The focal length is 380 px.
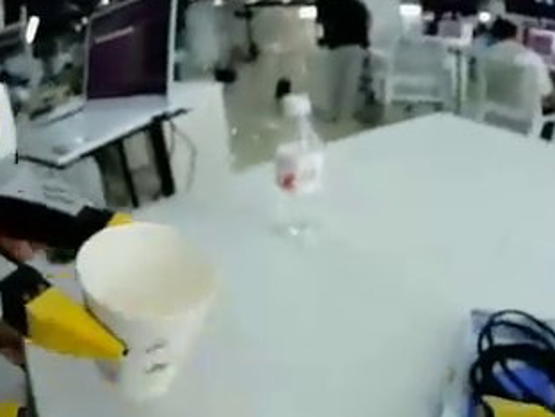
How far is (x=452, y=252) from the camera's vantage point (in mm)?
426

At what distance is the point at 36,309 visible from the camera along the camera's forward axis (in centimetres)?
13.8

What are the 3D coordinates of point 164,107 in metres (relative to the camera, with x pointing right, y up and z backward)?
(-0.199, 0.183, -0.641)

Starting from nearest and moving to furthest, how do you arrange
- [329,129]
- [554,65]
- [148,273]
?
[148,273] < [554,65] < [329,129]

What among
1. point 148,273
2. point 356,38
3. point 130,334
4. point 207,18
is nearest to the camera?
point 130,334

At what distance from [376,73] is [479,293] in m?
2.942

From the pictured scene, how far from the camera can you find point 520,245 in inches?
16.71

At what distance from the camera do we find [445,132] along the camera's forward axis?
2.922ft

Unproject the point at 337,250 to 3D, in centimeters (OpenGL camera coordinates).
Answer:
(7.2, -5.0, -45.2)

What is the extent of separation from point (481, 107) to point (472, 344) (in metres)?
2.417

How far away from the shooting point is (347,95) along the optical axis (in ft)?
11.655

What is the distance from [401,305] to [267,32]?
502.9cm

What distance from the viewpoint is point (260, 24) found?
4.685m

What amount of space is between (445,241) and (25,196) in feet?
1.481

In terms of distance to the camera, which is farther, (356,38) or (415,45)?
(356,38)

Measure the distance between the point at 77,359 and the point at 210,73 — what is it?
201.72 inches

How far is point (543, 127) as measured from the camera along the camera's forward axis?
1914mm

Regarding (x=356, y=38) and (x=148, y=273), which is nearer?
(x=148, y=273)

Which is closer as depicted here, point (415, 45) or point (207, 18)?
point (415, 45)

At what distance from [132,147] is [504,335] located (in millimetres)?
1746

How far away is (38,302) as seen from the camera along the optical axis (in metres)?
0.141

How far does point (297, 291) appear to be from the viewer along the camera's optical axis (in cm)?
38.7

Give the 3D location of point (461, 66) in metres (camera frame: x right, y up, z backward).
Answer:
(1.550, 1.211, -2.755)
